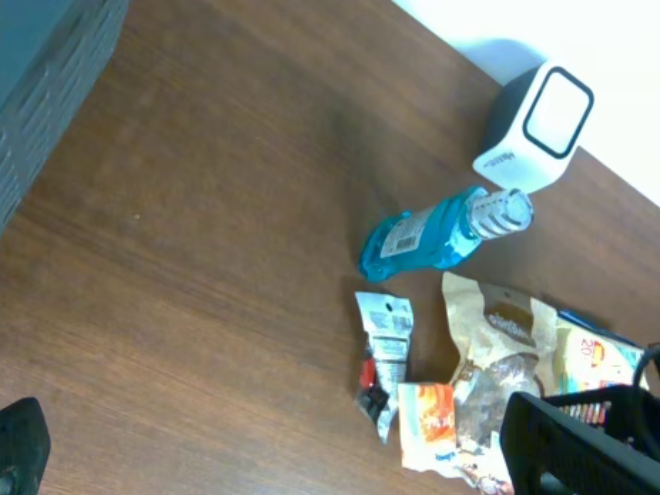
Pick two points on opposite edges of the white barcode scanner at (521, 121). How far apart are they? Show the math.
Physical size: about 9.9 cm
Edges: (492, 110), (576, 144)
Size in the image = sqrt((576 - 492)^2 + (144 - 110)^2) = 91 px
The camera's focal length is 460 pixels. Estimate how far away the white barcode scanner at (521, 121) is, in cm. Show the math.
Depth = focal length * physical size / size in the image = 460 * 9.9 / 91 = 50.0 cm
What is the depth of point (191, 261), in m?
0.408
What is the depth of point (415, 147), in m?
0.521
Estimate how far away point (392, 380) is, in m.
0.430
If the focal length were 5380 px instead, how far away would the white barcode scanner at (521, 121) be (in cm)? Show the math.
Depth = focal length * physical size / size in the image = 5380 * 9.9 / 91 = 585.3 cm
